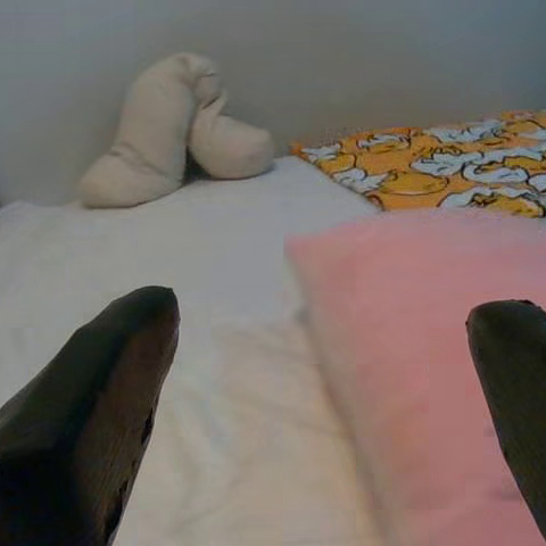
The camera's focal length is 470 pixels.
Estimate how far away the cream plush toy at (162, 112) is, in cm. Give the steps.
Actual span ≈ 26.4 cm
Edges: (151, 67), (180, 184)
Span in the image = √((180 - 151)² + (184 - 67)²) = 121 px
Distance = focal length × actual span / span in the image = 470 × 26.4 / 121 = 102.5 cm
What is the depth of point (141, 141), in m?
1.04
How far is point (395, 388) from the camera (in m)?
0.24
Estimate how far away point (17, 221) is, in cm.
104.8
